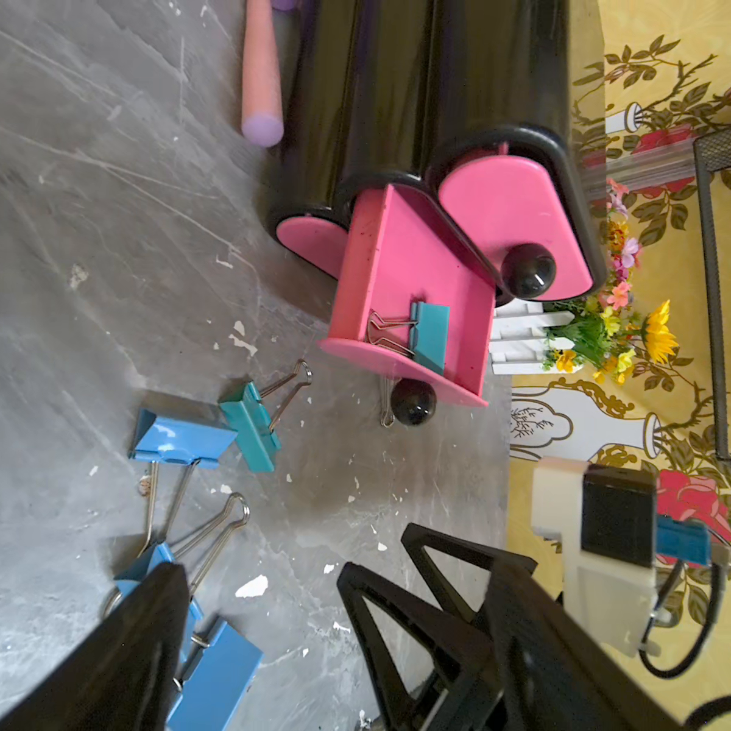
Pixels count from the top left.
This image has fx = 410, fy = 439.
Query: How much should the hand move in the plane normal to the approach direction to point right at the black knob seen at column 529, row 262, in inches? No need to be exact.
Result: right by 4in and up by 1in
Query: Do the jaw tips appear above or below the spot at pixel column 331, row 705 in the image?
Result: above
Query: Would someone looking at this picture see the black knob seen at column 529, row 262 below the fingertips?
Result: no
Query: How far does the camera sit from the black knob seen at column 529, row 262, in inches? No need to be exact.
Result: 9in
